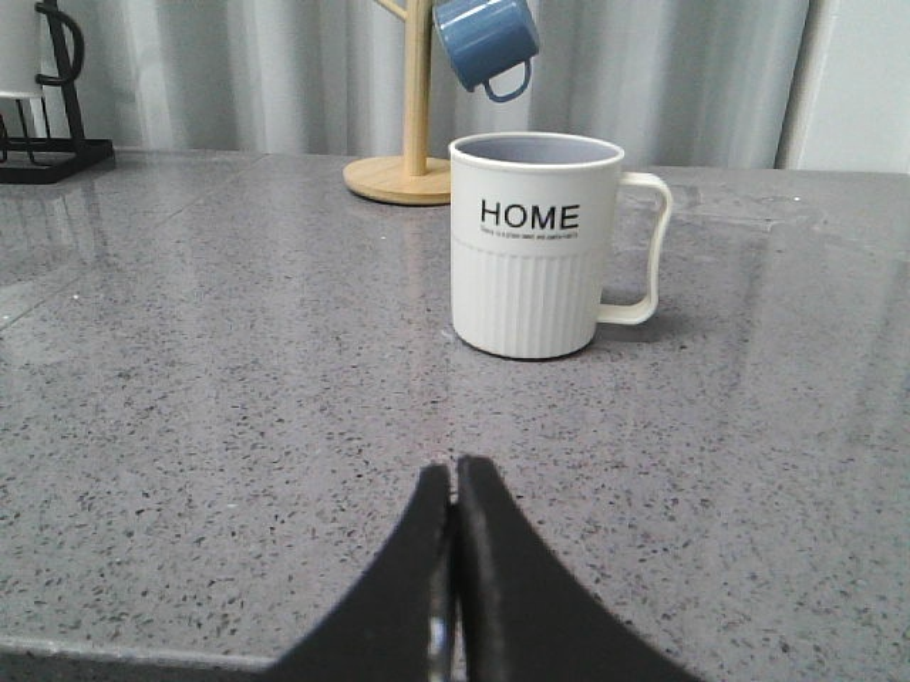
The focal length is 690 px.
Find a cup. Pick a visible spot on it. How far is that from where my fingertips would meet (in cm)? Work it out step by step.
Where the fingertips would meet: at (464, 515), depth ≈ 11.7 cm
Cup: at (536, 243), depth ≈ 30.4 cm
Forward = object depth - fingertip depth = 30.4 - 11.7 = 18.7 cm
Right of the fingertips ≈ 3.3 cm
Down from the fingertips ≈ -6.8 cm
Straight-line distance = √(forward² + right² + down²) = √(18.7² + 3.3² + (-6.8)²) = 20.2 cm
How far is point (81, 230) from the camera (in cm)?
50.3
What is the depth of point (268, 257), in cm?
45.8
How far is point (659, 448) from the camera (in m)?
0.27
